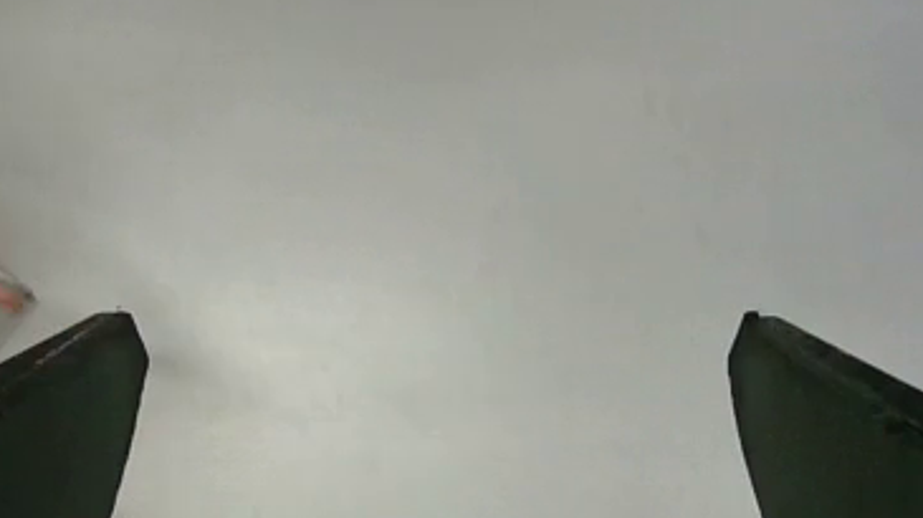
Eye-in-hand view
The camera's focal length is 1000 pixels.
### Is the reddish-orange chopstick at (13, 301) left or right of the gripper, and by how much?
18.8 cm left

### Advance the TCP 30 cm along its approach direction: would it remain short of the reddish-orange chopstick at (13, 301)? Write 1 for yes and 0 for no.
0

